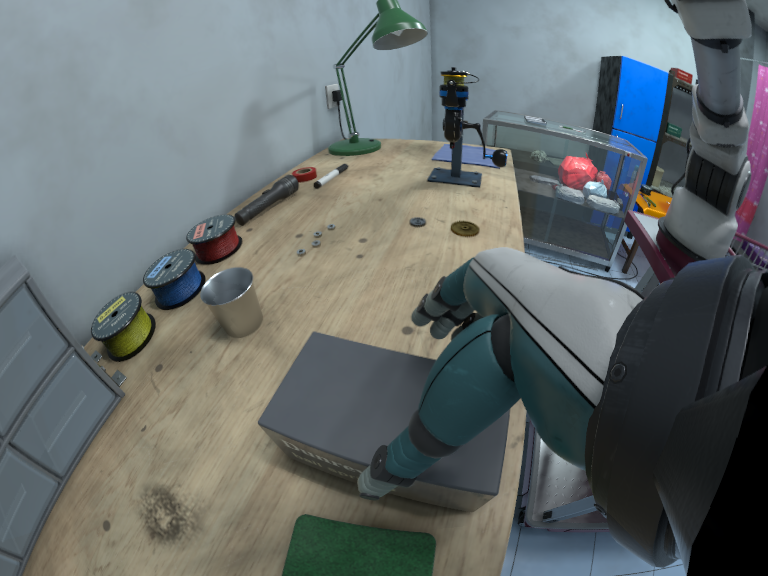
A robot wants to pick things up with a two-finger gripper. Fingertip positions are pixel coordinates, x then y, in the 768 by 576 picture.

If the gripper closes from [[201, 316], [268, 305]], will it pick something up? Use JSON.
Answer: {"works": true}

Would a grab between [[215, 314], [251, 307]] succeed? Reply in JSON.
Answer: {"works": false, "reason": "too_narrow"}

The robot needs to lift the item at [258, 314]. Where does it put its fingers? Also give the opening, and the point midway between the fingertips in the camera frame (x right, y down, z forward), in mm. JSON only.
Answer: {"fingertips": [[203, 321], [267, 288]], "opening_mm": 88, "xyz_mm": [-175, 20, 335]}

